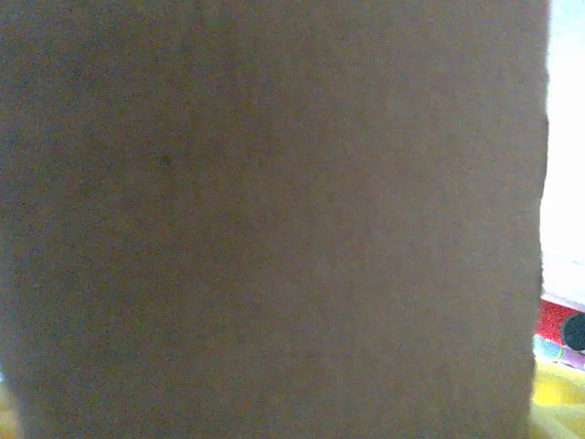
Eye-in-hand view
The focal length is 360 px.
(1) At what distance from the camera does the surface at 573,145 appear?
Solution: 129 mm
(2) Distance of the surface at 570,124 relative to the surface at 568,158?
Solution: 25 mm
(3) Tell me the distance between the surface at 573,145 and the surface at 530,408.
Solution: 113 mm
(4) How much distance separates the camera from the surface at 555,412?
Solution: 58 mm
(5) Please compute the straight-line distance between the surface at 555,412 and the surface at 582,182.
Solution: 129 mm
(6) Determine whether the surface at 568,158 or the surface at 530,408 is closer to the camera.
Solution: The surface at 530,408
